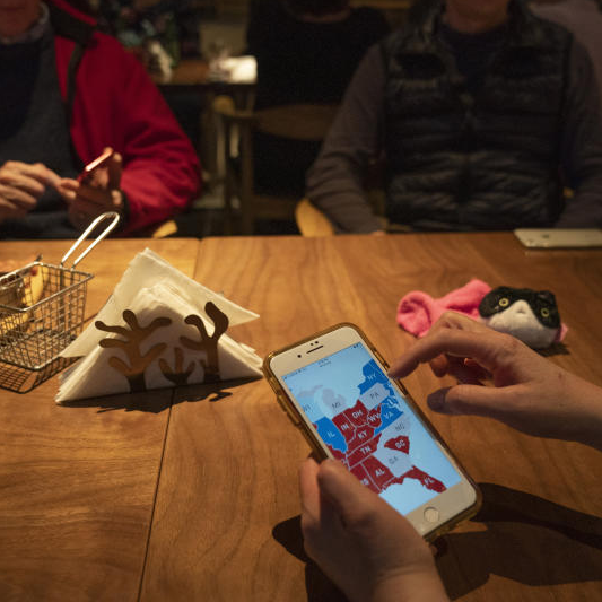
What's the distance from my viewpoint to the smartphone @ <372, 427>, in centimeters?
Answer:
The depth is 55.2 cm.
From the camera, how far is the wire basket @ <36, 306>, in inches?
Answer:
The wire basket @ <36, 306> sits about 25.6 in away.
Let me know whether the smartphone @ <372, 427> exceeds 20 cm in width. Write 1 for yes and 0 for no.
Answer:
0
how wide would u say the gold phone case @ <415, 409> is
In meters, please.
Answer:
Somewhere near 0.073 m.
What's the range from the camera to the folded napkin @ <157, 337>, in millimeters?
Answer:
Its depth is about 644 mm.
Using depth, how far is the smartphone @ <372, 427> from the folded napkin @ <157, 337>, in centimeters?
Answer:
approx 19.6 cm
